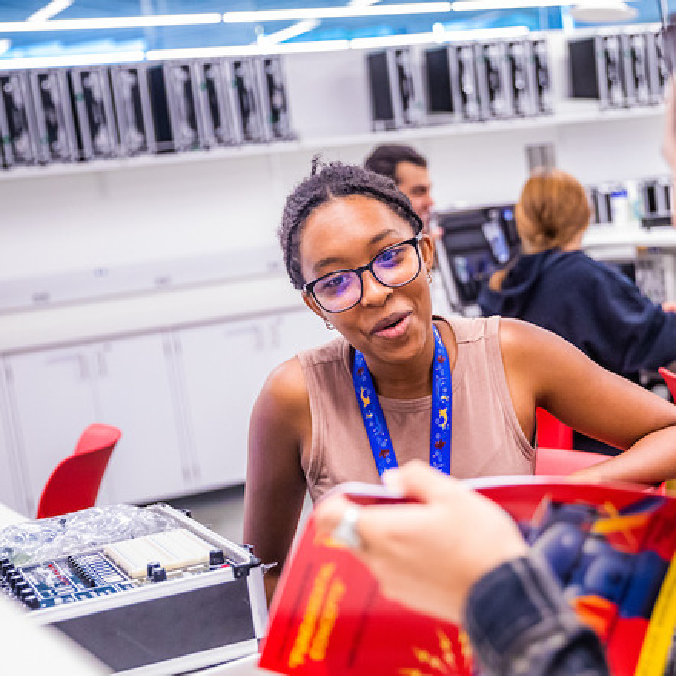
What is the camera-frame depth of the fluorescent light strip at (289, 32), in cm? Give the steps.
Opposite edges: (262, 44), (319, 20)
Actual size across the line of sight ≈ 30.9 cm
Apparent size = √((319 − 262)² + (44 − 20)²) = 62 px
Focal length ≈ 1080 px
Depth = focal length × actual size / apparent size = 1080 × 30.9 / 62 = 538.3 cm
